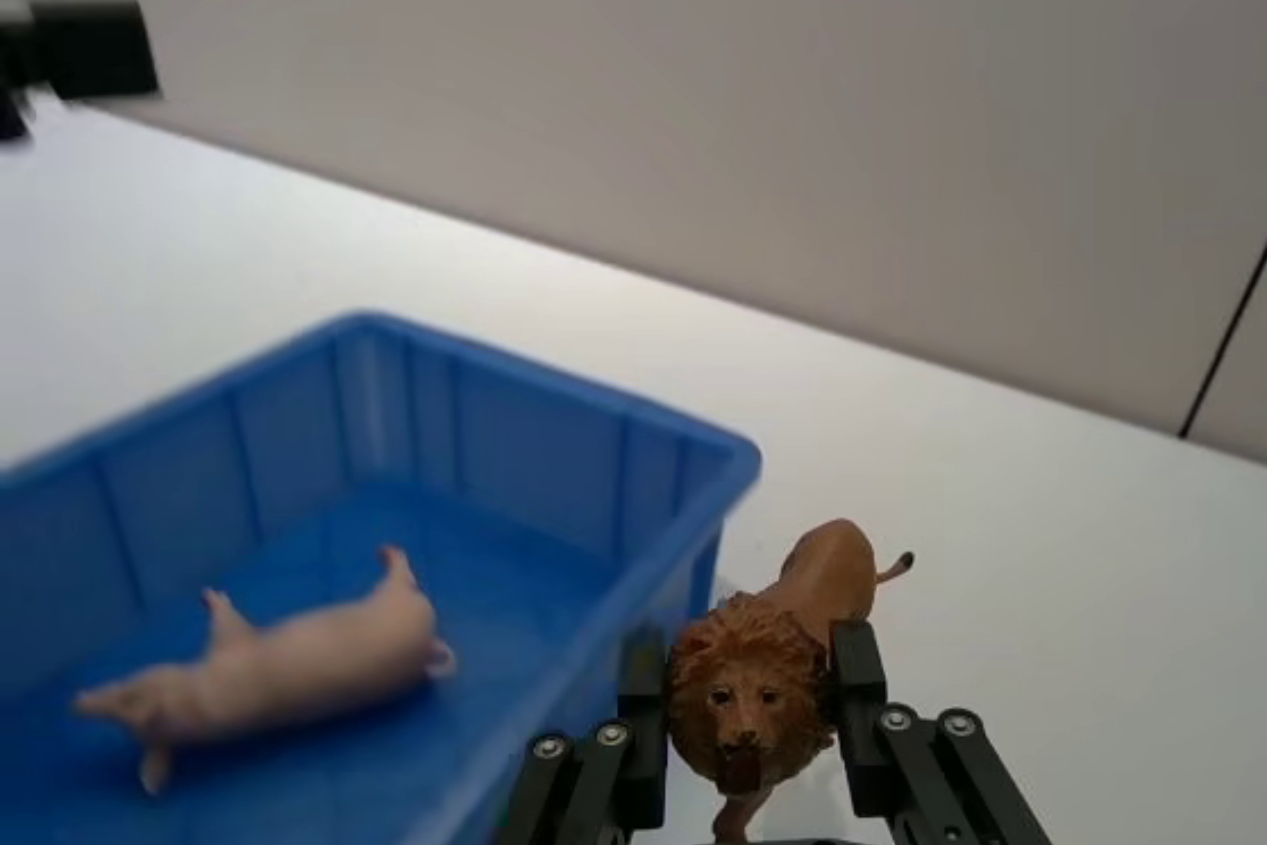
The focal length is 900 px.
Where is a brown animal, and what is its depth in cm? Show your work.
Pixel: (764, 668)
Opposite edges: (712, 608), (828, 711)
Size in the image = √((828 − 712)² + (711 − 608)²) = 155 px
True size ≈ 2.7 cm
Distance = focal length × true size / size in the image = 900 × 2.7 / 155 = 15.7 cm
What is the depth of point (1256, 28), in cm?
40.7
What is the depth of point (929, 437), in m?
0.464
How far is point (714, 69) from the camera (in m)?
0.521
